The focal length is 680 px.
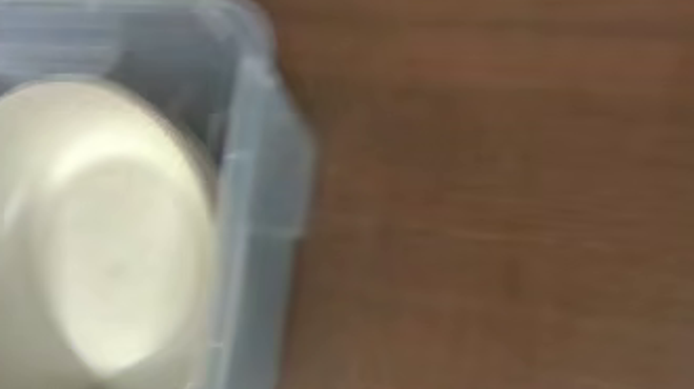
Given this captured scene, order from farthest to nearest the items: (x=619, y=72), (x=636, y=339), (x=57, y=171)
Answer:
1. (x=57, y=171)
2. (x=619, y=72)
3. (x=636, y=339)

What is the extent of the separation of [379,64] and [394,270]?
0.435ft

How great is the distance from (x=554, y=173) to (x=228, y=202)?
0.647ft

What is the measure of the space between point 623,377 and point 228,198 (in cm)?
23.6

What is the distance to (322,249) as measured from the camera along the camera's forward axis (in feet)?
1.40

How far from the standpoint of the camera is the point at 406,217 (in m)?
0.42

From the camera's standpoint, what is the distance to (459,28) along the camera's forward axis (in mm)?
432

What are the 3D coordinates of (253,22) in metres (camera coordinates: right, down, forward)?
(-0.041, -0.078, 0.317)

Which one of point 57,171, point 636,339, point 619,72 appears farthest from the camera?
point 57,171

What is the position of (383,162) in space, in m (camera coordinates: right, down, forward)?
(0.024, -0.019, 0.427)

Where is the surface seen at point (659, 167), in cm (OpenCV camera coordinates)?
(18.1, -1.6, 38.2)

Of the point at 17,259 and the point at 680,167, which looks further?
the point at 17,259

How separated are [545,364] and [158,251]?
0.24 m

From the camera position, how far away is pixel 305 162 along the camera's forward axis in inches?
17.07

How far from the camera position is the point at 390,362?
1.313 ft

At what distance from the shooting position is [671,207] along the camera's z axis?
37.6 centimetres

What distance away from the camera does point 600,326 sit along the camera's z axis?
0.37m

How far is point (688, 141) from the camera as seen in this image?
38.1 centimetres

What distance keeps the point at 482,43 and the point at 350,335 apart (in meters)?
0.20

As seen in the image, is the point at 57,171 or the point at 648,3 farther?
the point at 57,171

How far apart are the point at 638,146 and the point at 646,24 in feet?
0.25

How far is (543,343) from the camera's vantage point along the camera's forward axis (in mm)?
379
